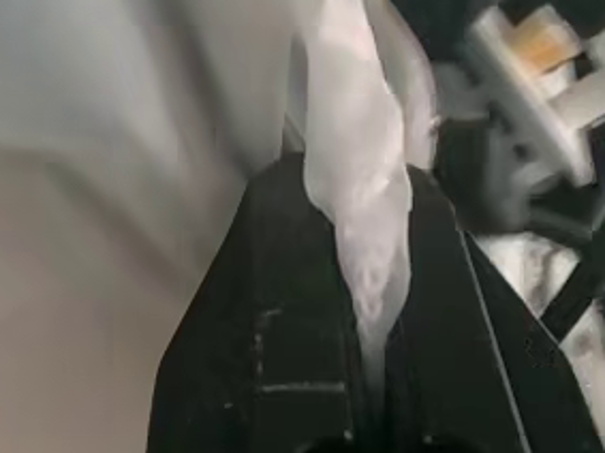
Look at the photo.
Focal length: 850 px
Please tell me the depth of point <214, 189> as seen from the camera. approximately 8cm
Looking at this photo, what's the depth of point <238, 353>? approximately 7cm
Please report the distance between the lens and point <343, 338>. approximately 7cm
